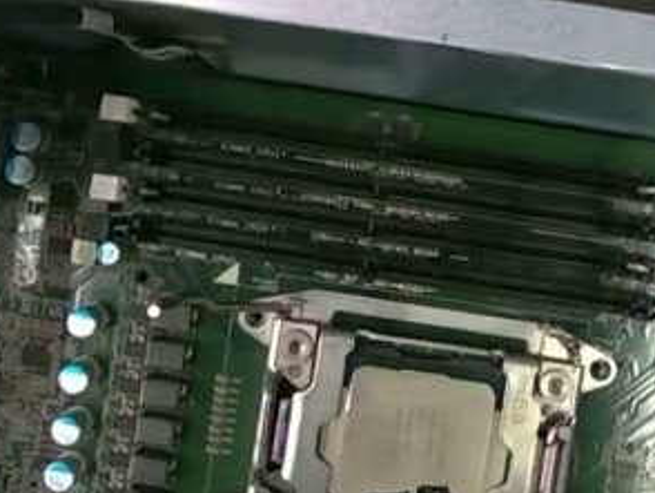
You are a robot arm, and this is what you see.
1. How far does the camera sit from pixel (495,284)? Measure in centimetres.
It's roughly 23.7 centimetres from the lens.
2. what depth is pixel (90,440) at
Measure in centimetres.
Estimated at 24.6 centimetres.
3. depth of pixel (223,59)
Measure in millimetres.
Looks like 231 millimetres.
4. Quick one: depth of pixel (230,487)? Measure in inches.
Close to 9.7 inches.
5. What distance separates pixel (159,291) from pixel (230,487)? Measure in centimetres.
That's roughly 5.7 centimetres.
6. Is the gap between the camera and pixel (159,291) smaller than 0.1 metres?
no
